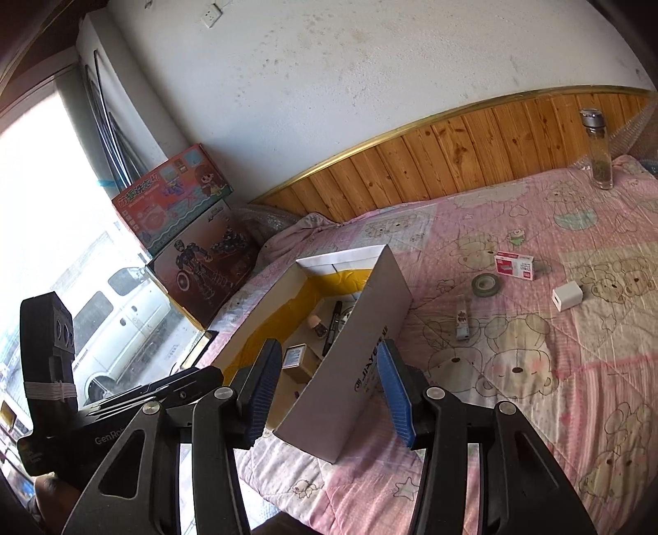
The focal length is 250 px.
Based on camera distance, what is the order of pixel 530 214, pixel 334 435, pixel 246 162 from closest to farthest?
pixel 334 435, pixel 530 214, pixel 246 162

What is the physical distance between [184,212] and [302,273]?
65.0 centimetres

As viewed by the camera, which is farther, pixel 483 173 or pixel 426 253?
pixel 483 173

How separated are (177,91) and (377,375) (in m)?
1.280

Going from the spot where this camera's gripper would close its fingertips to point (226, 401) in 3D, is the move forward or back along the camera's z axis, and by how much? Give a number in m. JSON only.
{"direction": "back", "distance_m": 0.055}

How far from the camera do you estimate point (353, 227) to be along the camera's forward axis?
827 millimetres

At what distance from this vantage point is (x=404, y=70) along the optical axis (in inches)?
18.41

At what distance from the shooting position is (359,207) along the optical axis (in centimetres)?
83.8

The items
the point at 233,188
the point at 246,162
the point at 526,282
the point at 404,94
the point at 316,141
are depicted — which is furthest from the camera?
the point at 233,188

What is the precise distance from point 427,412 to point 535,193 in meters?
0.636

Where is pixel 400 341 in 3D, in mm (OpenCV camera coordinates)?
(111, 97, 376)

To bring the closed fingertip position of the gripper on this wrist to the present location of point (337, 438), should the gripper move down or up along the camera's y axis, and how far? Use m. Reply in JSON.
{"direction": "down", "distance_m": 0.160}

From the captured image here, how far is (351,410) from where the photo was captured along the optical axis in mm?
289

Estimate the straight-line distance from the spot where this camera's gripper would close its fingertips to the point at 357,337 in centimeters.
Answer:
17.9

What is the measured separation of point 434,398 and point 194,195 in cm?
107.4

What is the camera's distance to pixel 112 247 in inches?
124.82

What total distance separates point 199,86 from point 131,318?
4218mm

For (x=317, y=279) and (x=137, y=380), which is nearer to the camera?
(x=317, y=279)

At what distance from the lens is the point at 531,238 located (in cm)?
35.3

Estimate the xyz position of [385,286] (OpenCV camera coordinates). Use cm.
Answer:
(8.2, 1.0, 36.2)

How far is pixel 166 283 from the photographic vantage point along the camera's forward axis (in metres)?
0.756

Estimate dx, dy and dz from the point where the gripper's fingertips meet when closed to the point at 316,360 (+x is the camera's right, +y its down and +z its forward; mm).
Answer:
(-22, 104, 291)

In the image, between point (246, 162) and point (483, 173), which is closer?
point (483, 173)

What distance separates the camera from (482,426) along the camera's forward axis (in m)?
0.063

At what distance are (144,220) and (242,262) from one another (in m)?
0.452

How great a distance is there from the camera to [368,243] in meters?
0.686

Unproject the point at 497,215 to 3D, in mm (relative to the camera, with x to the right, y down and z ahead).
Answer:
(376, -143, 462)
